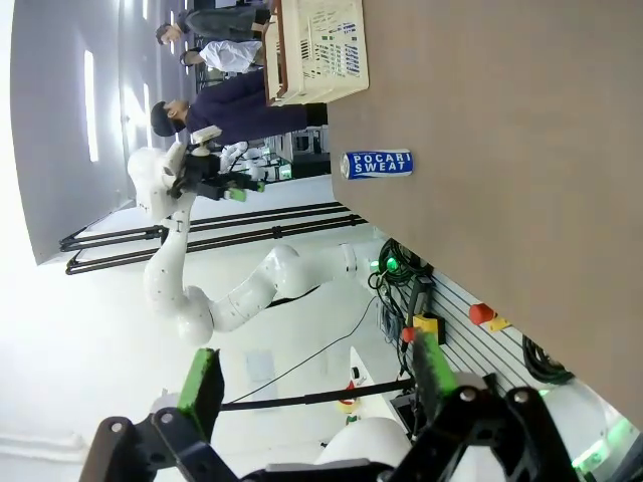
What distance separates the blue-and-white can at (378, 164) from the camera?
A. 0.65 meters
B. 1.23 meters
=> A. 0.65 meters
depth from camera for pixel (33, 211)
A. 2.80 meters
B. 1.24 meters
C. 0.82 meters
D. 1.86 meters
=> D. 1.86 meters
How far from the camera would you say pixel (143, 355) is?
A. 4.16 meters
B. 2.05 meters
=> B. 2.05 meters
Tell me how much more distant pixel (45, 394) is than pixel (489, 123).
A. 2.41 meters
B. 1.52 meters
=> B. 1.52 meters
